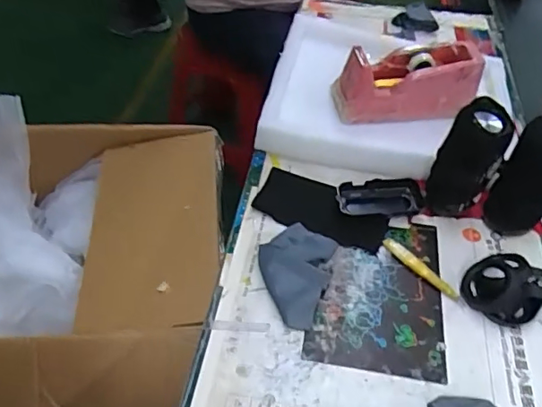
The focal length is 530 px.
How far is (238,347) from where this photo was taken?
0.54 metres

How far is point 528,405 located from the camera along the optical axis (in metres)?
0.51

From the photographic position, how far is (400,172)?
0.71m

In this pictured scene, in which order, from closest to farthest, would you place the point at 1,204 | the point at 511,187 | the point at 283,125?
the point at 511,187
the point at 283,125
the point at 1,204

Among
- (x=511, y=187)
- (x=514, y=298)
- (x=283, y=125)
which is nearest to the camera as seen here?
(x=514, y=298)

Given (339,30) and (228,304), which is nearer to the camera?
(228,304)

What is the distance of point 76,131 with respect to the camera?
0.90 m

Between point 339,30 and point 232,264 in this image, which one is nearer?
point 232,264

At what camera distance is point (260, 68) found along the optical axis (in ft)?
5.00

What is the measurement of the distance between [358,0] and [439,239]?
2.153ft

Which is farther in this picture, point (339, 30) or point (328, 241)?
point (339, 30)

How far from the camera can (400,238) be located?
0.65 m

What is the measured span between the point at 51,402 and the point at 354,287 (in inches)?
14.17

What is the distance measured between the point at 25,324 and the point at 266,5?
1.06 meters

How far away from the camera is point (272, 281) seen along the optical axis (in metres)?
0.59

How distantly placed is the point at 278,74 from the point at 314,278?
0.35 m

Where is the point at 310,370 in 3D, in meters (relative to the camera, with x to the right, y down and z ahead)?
(0.039, 0.167, 0.531)

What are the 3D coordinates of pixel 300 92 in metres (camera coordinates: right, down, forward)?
(0.044, -0.165, 0.791)

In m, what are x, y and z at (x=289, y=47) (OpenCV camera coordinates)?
(0.031, -0.254, 0.864)

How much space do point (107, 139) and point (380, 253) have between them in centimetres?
50.5

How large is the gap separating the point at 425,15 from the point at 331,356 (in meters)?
0.73

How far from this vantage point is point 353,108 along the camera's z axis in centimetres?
76.3

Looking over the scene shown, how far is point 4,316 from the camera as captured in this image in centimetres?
65.5
